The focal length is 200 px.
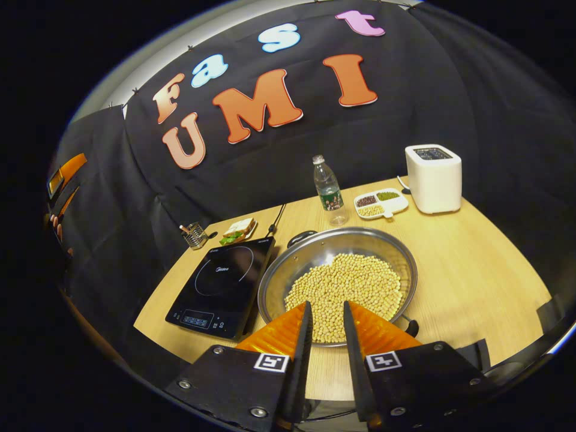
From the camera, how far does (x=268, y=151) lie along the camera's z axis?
791 millimetres

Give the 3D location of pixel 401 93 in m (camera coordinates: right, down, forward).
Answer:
(0.422, -0.579, 0.522)

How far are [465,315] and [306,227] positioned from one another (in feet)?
1.69

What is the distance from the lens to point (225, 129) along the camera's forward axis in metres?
0.74

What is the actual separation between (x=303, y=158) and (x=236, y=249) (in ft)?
1.68

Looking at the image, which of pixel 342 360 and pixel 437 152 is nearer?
pixel 342 360

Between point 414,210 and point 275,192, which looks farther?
point 275,192

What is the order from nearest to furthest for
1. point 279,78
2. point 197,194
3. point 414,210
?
point 414,210 < point 279,78 < point 197,194

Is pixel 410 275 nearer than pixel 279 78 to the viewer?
Yes

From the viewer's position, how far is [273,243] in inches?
20.01

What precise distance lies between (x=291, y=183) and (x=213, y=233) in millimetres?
452

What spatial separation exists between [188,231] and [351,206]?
669 millimetres

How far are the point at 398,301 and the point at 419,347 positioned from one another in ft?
0.70

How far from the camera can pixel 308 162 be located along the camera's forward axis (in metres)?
0.80

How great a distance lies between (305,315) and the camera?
0.12 m

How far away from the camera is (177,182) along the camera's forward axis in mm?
902

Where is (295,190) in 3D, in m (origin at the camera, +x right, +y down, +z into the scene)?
(0.033, -0.133, 0.880)

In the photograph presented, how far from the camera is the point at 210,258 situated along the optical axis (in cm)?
54.9

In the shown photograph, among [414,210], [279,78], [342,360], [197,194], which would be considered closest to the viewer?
[342,360]

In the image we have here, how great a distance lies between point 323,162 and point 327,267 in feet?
0.98

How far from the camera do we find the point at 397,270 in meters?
0.27

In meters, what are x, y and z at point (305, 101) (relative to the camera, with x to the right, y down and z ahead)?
(0.046, -0.528, 0.653)

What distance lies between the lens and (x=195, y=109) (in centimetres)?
68.4
